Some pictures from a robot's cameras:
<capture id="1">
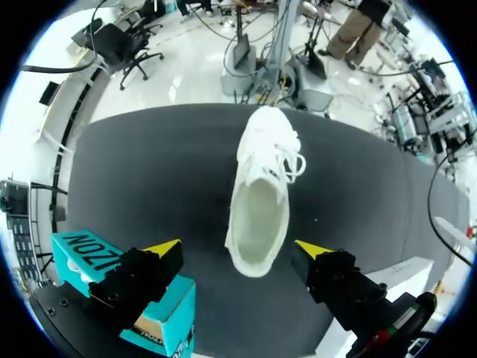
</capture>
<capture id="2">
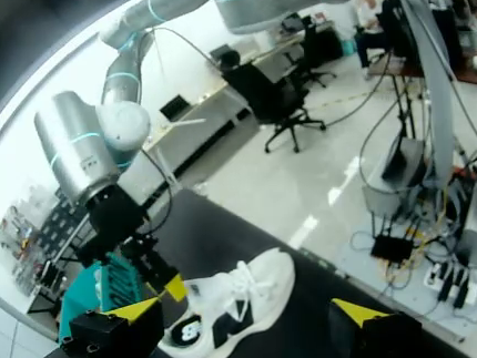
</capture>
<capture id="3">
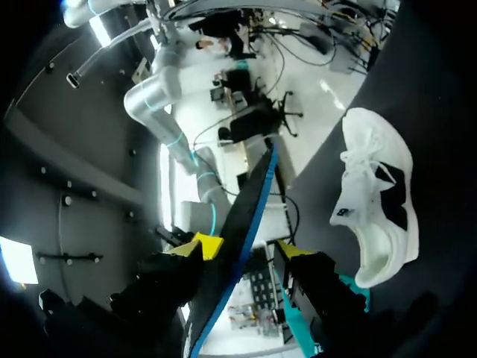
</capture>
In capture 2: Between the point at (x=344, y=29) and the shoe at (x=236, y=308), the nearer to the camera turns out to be the shoe at (x=236, y=308).
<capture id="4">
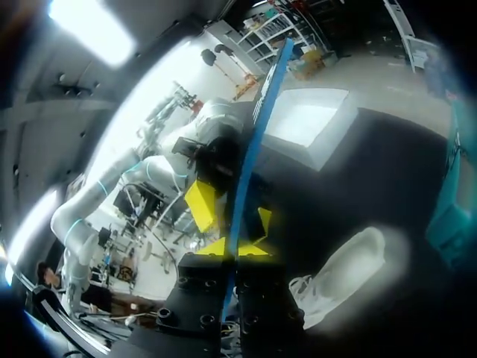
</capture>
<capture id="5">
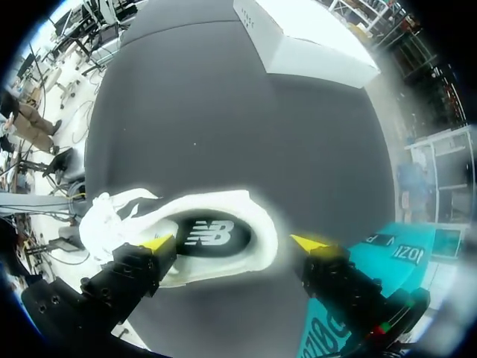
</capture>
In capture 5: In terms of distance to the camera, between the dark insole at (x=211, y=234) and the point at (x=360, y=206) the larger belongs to the point at (x=360, y=206).
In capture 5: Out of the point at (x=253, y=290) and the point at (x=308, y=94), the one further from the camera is the point at (x=308, y=94).
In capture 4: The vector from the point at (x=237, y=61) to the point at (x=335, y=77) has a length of 314 cm.
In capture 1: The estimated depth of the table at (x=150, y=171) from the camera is 32 cm.
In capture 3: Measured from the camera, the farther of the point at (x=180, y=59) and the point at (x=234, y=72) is the point at (x=234, y=72).
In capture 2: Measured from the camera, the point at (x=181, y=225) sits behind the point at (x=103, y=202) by 50 cm.
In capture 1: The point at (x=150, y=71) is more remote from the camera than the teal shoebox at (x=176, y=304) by 114 cm.
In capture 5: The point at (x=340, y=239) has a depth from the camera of 23 cm.
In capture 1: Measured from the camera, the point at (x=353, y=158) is 30 cm away.
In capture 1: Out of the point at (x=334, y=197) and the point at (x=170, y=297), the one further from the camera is the point at (x=334, y=197).
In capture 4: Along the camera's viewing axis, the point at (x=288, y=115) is 51 cm out.
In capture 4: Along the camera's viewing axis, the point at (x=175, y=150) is 17 cm out.
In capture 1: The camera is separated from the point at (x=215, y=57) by 130 cm.
